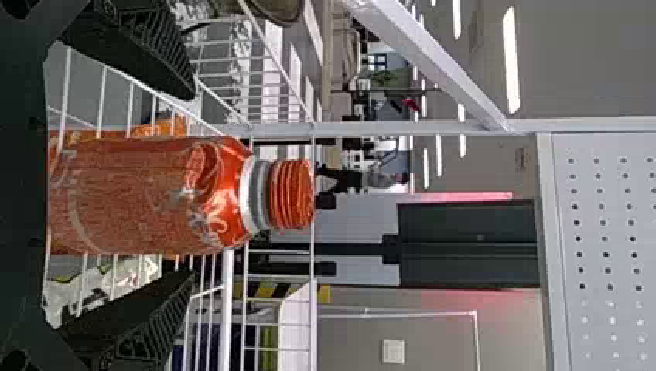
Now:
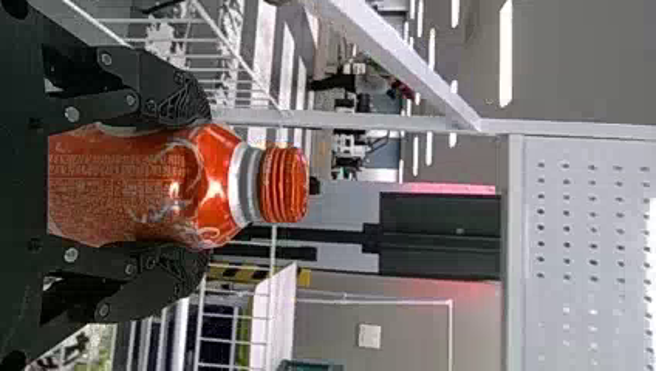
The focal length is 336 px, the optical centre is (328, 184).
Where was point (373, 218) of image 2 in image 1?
[392, 229]
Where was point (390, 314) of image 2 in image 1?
[414, 327]
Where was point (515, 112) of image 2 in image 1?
[526, 117]
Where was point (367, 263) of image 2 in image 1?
[388, 275]
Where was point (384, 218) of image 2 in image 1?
[402, 229]
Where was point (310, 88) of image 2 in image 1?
[317, 106]
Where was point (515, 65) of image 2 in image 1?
[522, 71]
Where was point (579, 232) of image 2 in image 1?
[616, 225]
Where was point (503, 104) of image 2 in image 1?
[512, 110]
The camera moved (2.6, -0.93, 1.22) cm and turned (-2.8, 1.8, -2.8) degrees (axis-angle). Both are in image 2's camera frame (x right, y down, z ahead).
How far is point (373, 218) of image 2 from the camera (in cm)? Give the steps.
Same point in image 1: (392, 229)
Lens distortion: small
With the camera's turn undone = (392, 229) rotated by (2.8, -1.8, 2.8) degrees = (379, 215)
Disparity in x = 379 − 373 = 6 px, too small to triangulate
Depth by eye ≈ 194.1 cm
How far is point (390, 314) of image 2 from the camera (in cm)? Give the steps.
Same point in image 1: (414, 327)
Lens distortion: small
With the camera's turn undone = (414, 327) rotated by (2.8, -1.8, 2.8) degrees = (395, 311)
Disparity in x = 395 − 390 = 5 px, too small to triangulate
Depth by eye ≈ 190.7 cm
